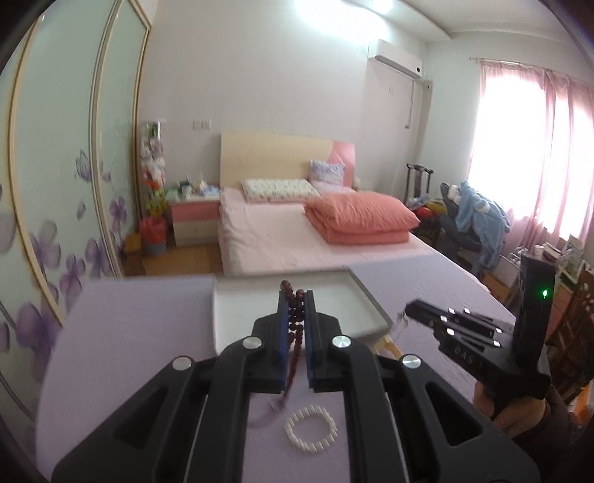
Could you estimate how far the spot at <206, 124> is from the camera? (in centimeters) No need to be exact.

Estimated at 186 centimeters.

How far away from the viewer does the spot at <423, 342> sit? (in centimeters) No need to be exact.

Roughly 39 centimeters.

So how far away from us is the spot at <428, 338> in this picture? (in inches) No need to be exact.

Its depth is about 16 inches.

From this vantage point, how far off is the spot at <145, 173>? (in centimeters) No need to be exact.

I'd estimate 168 centimeters.

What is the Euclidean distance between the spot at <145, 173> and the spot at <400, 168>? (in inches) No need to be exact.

Looks like 124 inches.

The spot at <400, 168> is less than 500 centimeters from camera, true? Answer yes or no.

yes

